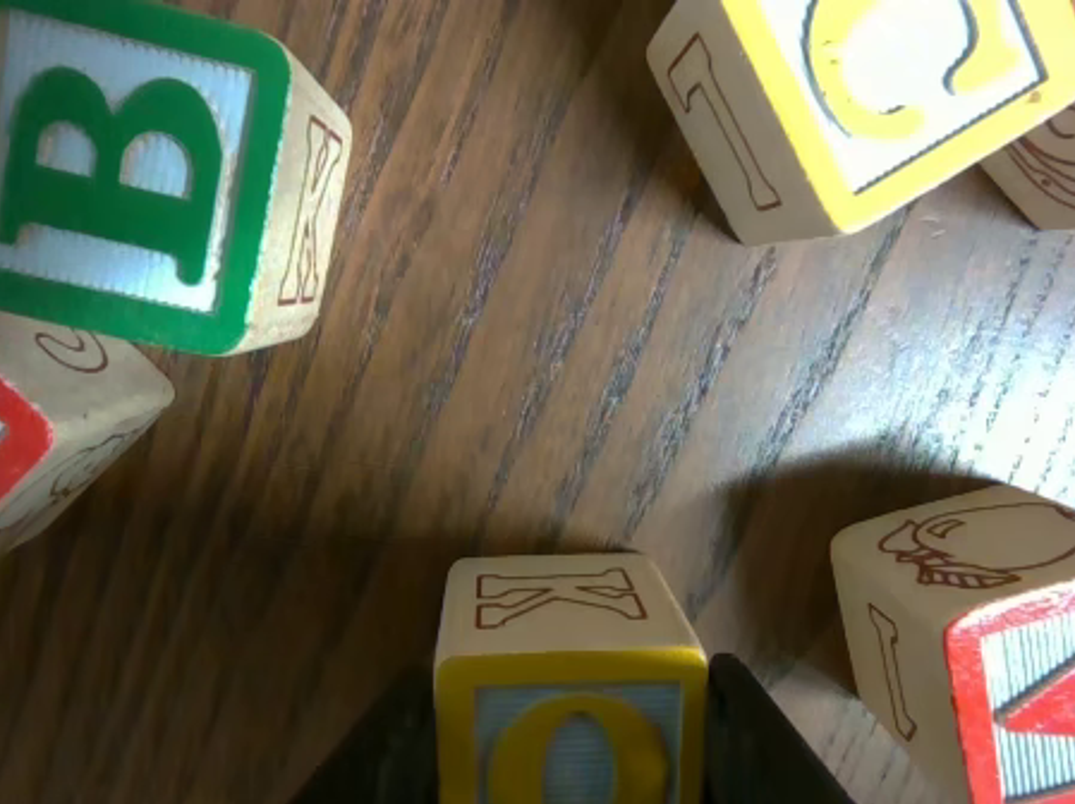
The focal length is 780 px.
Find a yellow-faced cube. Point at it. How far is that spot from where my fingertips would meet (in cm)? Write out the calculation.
Where the fingertips would meet: at (543, 707), depth ≈ 9.5 cm
Yellow-faced cube: at (841, 96), depth ≈ 7.3 cm
Ahead = object depth - fingertip depth = 7.3 - 9.5 = -2.2 cm
Right of the fingertips ≈ 2.8 cm
Down from the fingertips ≈ -6.5 cm
Total distance = √(ahead² + right² + down²) = √((-2.2)² + 2.8² + (-6.5)²) = 7.4 cm
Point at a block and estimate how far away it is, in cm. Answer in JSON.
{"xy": [132, 226], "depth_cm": 7.1}
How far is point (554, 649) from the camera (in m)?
0.08
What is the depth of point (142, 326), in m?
0.07
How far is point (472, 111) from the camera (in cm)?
10.0
